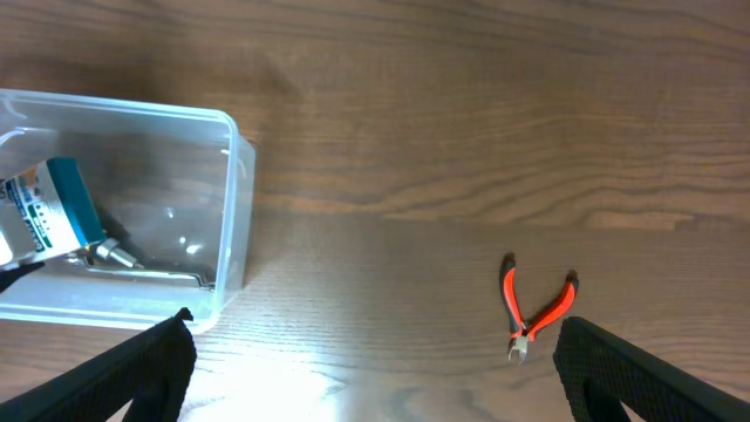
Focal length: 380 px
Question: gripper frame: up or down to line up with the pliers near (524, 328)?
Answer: down

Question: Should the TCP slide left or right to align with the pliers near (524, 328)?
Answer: right

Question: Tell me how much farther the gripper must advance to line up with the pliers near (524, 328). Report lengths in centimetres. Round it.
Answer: 24

